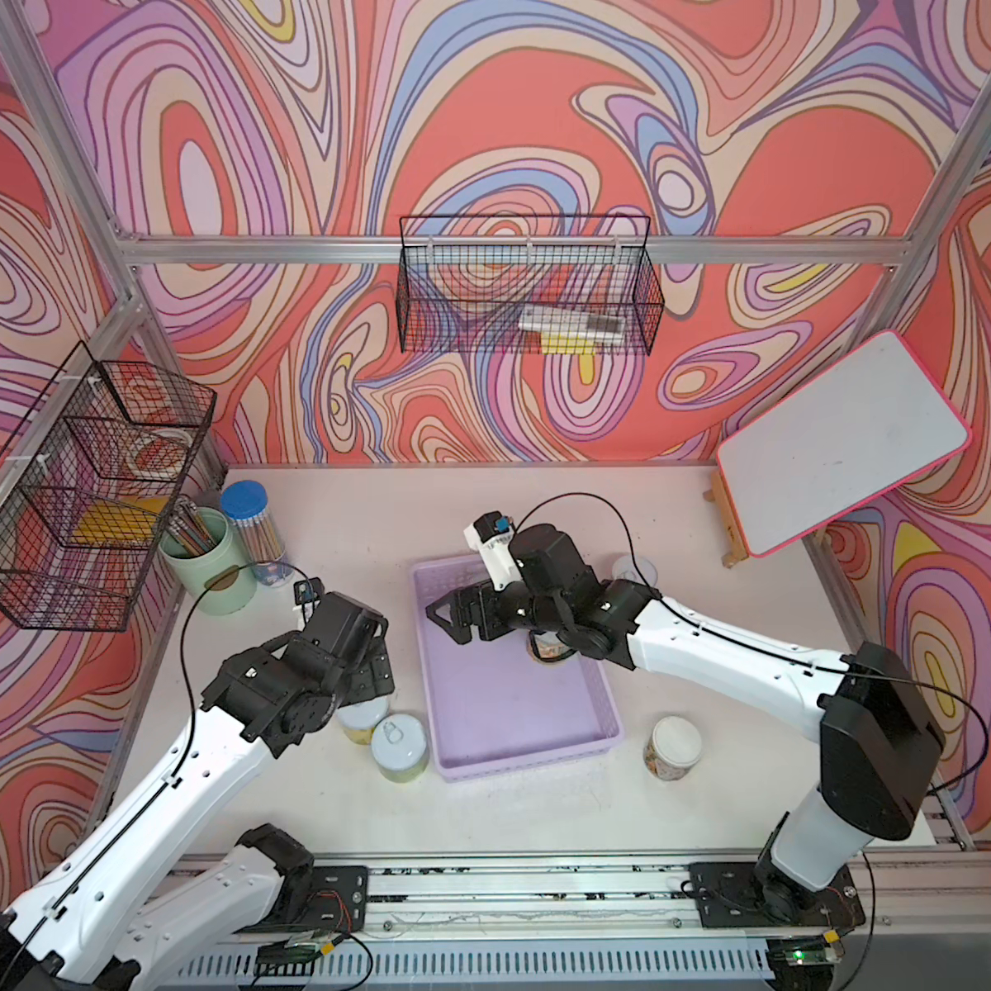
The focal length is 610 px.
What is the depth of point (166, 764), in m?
0.459
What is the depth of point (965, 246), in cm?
83.5
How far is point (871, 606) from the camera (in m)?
1.044
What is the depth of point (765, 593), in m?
1.019
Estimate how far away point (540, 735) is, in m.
0.887
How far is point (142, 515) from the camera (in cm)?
71.9
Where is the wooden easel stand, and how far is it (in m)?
(739, 550), 1.035 m
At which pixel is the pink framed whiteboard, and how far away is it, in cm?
(788, 472), 110.3 cm
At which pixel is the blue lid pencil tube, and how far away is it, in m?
(244, 501), 0.908 m
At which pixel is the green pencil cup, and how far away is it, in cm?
(201, 548), 93.9 cm
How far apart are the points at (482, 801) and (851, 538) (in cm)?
80.1
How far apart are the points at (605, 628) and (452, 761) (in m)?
0.403
